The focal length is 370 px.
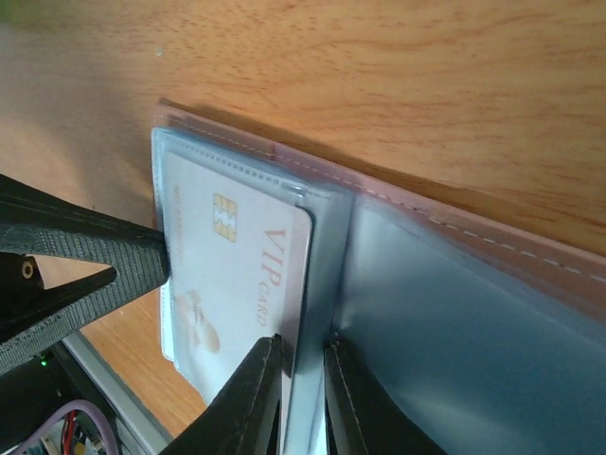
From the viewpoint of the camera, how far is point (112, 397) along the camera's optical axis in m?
0.282

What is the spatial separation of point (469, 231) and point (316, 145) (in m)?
0.038

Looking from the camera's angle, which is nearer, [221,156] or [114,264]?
[221,156]

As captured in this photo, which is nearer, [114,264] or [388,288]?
[388,288]

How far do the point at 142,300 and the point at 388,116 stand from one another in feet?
0.526

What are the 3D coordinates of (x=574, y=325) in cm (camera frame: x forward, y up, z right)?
(5.6, -1.5, 4.2)

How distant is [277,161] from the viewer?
9.3cm

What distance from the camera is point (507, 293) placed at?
0.200 feet

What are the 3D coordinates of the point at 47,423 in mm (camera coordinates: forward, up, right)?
(311, -167, -213)

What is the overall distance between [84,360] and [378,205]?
0.330 meters

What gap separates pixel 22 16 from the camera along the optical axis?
192 millimetres

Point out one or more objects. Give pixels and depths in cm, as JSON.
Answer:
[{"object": "card", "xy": [252, 275], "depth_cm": 9.4}, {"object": "pinkish cover", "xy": [492, 246], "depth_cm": 6.4}]

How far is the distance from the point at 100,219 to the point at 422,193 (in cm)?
10.3

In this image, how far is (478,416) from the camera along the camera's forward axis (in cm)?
6.8

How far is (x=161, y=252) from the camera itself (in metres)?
0.122

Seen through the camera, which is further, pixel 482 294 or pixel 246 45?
pixel 246 45

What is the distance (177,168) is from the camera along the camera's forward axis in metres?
0.106

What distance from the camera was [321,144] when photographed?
0.084 metres
